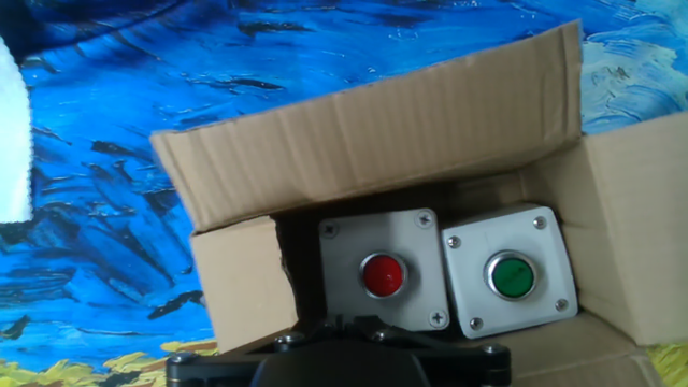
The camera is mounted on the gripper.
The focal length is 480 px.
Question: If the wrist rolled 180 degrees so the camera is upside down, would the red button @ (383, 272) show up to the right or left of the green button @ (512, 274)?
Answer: Right

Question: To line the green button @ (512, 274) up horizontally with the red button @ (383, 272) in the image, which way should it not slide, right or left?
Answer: Right

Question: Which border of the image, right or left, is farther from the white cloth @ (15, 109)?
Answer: Right

